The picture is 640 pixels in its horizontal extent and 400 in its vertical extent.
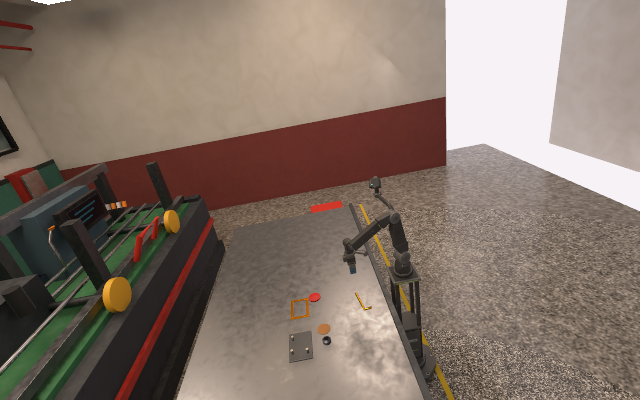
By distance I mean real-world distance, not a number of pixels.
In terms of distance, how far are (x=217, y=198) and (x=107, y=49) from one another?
291.8 cm

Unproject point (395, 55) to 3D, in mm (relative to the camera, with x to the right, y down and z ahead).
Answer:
(1268, -2427, 5325)

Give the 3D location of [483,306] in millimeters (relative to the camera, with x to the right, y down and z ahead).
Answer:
(1519, 990, 2946)

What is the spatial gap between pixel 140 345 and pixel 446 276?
2915 millimetres

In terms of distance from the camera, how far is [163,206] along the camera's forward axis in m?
3.930

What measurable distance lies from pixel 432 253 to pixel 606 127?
12.734ft

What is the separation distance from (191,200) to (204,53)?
8.146 feet

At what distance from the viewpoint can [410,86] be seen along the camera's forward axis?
5547 mm

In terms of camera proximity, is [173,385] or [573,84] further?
[573,84]

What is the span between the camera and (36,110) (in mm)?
5232

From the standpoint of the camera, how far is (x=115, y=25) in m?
4.841

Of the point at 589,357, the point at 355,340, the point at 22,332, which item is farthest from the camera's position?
the point at 589,357

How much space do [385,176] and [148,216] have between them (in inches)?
162.32

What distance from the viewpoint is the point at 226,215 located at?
5835 millimetres

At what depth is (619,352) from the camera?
7.704ft

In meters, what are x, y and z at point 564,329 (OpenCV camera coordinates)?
(2.000, 1.059, 2.593)

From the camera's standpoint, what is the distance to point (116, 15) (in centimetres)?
479.1

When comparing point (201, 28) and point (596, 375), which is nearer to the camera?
point (596, 375)

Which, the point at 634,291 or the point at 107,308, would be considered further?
the point at 634,291

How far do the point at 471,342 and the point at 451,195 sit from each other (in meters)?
2.825

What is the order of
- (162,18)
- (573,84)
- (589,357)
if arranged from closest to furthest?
(589,357) < (162,18) < (573,84)

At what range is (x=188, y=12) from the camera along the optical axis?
15.905 feet

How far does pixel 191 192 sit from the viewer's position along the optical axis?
19.664ft
